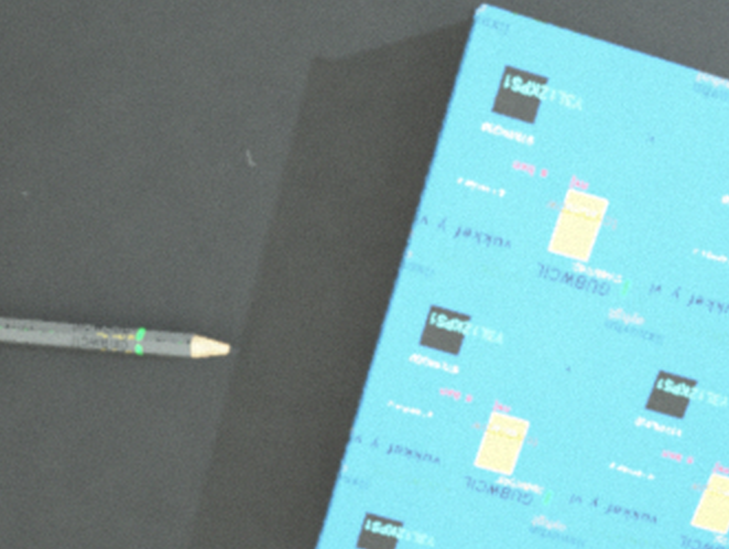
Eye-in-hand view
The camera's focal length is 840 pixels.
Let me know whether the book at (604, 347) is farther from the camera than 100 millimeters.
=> yep
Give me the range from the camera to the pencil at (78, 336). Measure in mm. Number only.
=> 267
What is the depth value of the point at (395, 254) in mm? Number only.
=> 259
